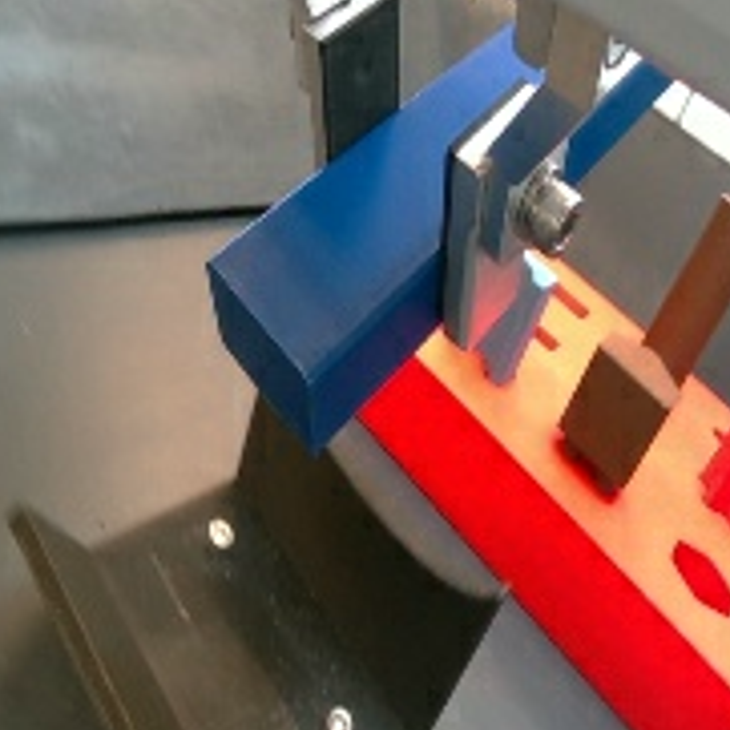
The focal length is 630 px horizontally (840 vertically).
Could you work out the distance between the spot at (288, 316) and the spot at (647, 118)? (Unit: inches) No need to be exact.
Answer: roughly 22 inches
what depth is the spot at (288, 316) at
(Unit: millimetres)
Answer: The spot at (288, 316) sits about 115 millimetres away.
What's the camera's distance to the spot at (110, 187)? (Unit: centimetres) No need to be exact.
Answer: Maybe 38 centimetres.
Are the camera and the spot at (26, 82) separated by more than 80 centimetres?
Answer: No.
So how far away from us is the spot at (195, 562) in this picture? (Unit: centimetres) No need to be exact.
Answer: Roughly 25 centimetres from the viewpoint.
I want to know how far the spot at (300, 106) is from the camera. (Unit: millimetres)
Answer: Its depth is about 508 millimetres.
